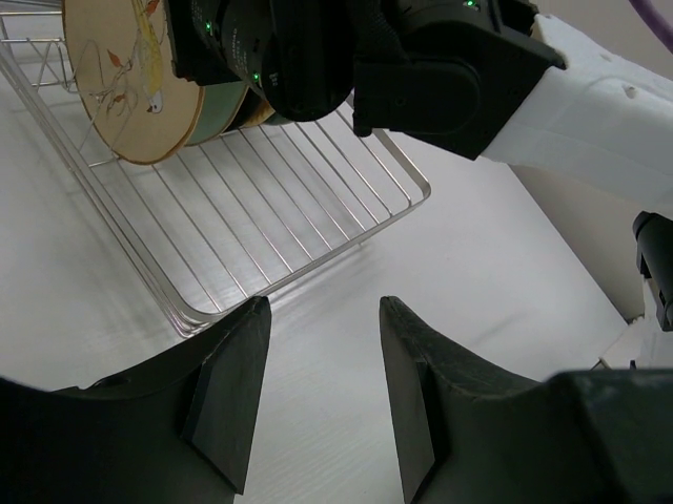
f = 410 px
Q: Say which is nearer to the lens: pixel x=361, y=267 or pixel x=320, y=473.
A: pixel x=320, y=473
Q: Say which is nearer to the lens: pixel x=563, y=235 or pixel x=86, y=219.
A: pixel x=86, y=219
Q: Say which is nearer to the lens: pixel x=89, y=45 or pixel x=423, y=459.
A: pixel x=423, y=459
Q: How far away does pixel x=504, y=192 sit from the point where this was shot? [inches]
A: 29.4
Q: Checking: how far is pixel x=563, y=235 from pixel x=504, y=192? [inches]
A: 6.5
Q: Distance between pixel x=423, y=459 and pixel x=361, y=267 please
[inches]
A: 16.8
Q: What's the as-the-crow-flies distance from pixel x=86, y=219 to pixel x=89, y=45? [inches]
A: 6.4
